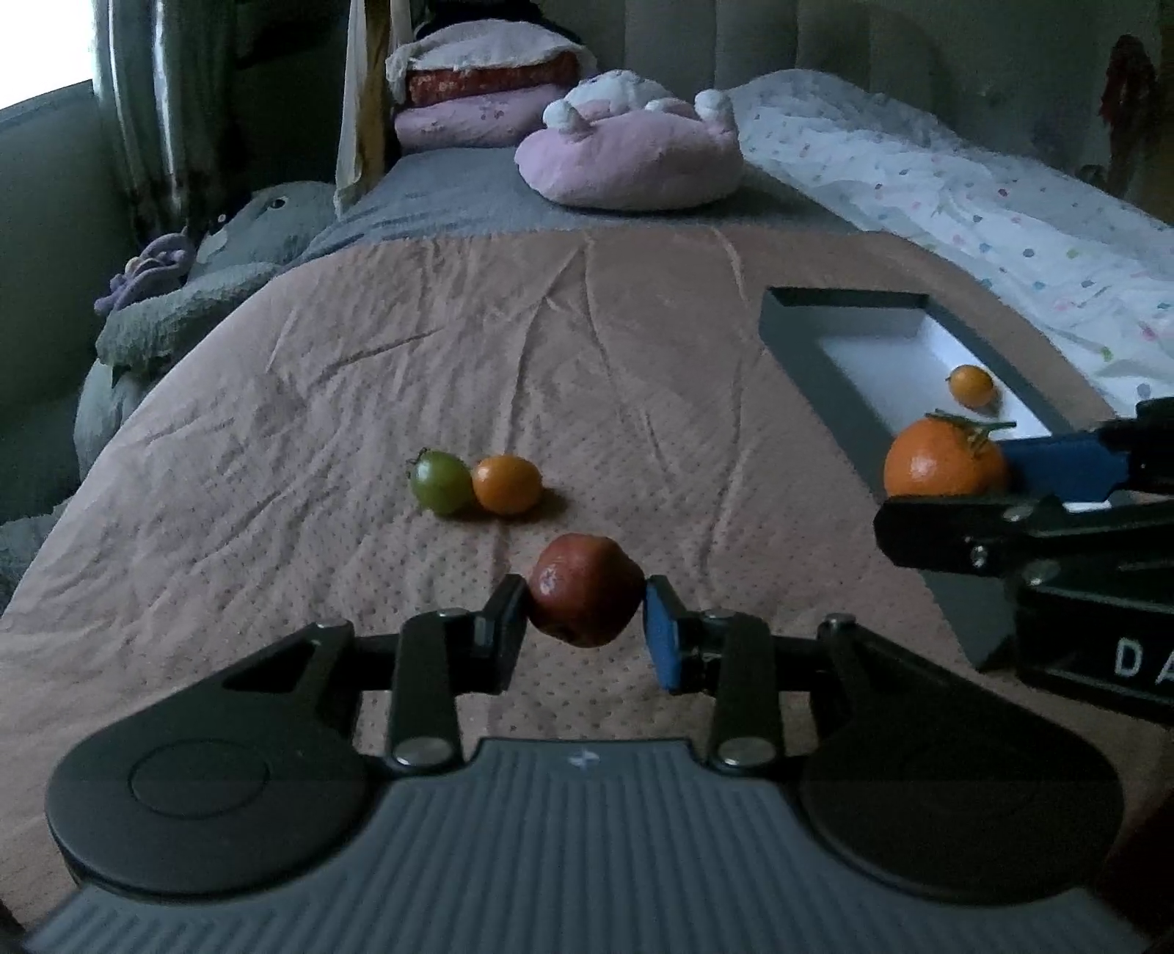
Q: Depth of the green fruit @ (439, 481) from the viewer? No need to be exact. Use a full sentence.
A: The range from the camera to the green fruit @ (439, 481) is 27 cm.
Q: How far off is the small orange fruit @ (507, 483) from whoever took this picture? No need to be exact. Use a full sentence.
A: Measured from the camera, the small orange fruit @ (507, 483) is 26 cm away.
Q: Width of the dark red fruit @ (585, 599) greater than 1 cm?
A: yep
